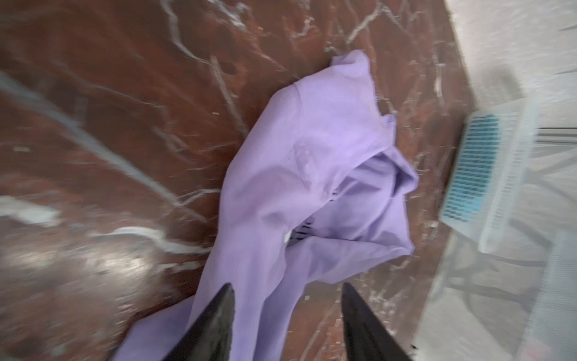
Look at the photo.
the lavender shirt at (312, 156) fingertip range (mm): 128
